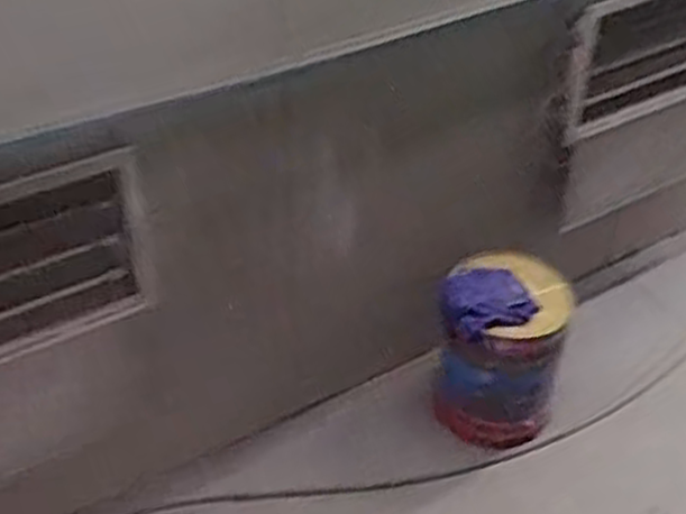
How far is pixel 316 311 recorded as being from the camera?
72.93 inches

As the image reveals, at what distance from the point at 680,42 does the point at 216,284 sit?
1.021 metres

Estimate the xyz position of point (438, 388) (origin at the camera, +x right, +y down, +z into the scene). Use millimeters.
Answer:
(201, 278, 1881)

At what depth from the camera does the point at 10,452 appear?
1644mm

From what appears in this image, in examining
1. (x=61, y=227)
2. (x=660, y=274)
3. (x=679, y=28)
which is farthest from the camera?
(x=660, y=274)

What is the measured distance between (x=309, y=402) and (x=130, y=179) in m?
0.806

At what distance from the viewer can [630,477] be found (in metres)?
1.787

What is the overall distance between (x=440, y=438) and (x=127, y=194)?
0.915 meters

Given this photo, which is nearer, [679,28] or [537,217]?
[679,28]

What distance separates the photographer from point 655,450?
71.47 inches

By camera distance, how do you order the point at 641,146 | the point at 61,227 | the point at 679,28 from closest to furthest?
the point at 61,227 → the point at 679,28 → the point at 641,146

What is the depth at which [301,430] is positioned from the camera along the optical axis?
1.841 meters

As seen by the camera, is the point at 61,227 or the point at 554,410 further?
the point at 554,410

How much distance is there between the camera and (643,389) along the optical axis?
1995mm

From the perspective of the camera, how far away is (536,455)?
1831 mm

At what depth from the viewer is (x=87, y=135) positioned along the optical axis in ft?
3.915

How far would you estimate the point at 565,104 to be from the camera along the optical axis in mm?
1683

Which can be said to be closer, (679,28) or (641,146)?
(679,28)

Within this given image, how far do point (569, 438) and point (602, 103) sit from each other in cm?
68.5

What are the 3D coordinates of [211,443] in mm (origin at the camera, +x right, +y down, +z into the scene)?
(-268, 382, 1846)

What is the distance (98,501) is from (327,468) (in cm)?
43.9

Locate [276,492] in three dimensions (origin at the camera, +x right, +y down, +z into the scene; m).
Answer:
(-0.130, 0.463, 1.773)

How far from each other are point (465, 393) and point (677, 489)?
461 millimetres
